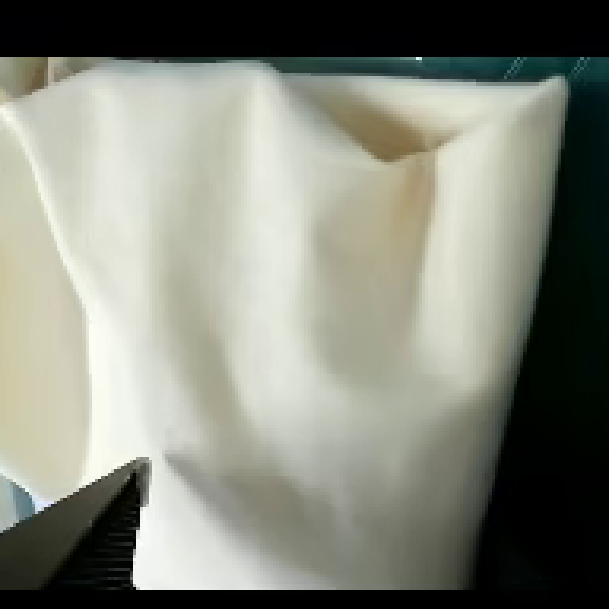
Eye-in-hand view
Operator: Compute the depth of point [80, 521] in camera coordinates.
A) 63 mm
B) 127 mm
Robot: B
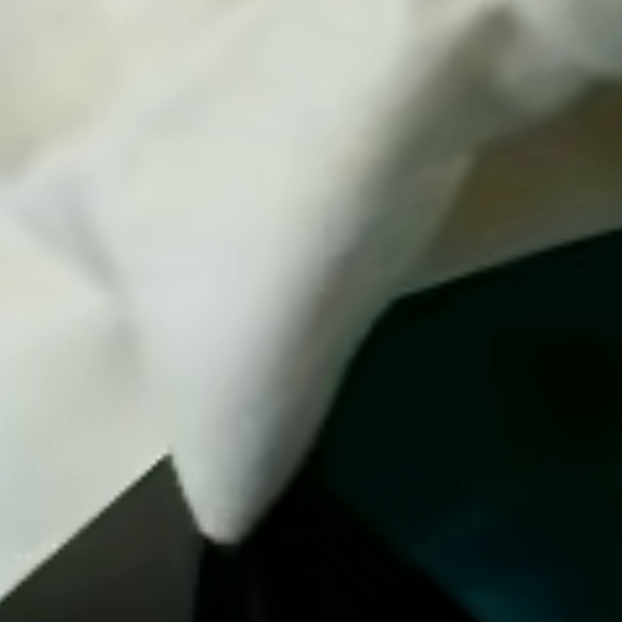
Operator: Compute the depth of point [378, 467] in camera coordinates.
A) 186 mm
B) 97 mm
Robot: A
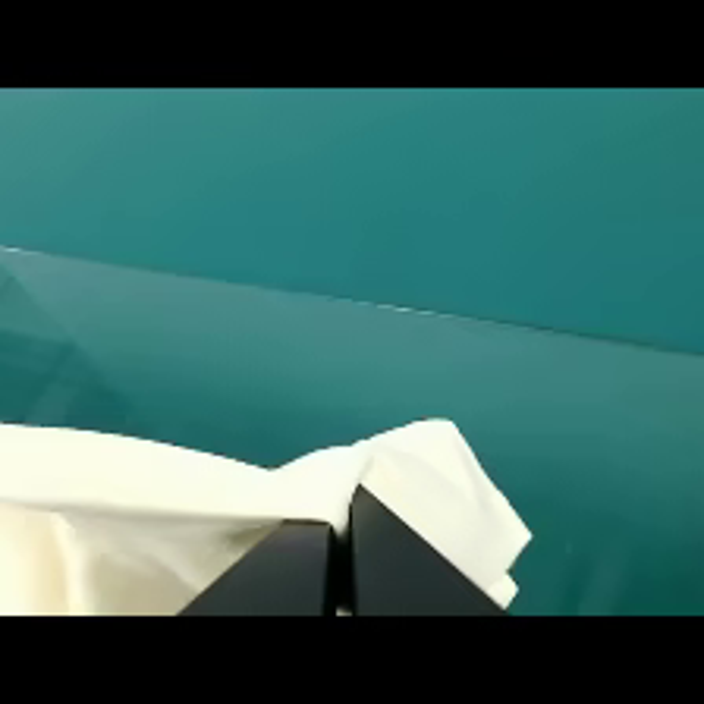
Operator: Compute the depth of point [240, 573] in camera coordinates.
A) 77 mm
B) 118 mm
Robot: B
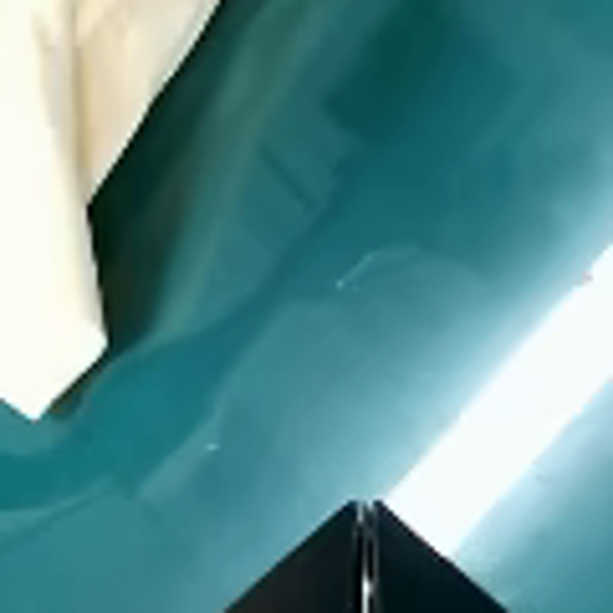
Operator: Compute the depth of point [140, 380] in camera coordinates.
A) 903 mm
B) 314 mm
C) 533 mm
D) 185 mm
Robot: C
